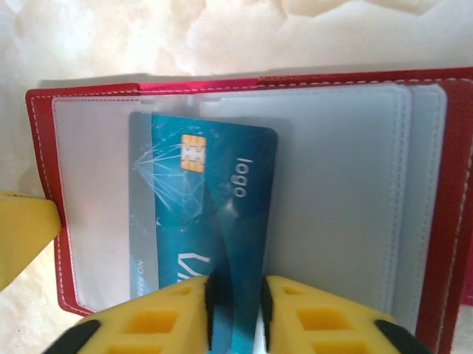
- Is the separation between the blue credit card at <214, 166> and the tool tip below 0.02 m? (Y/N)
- N.
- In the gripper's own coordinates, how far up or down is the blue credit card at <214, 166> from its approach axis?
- Up: 0.037 m.
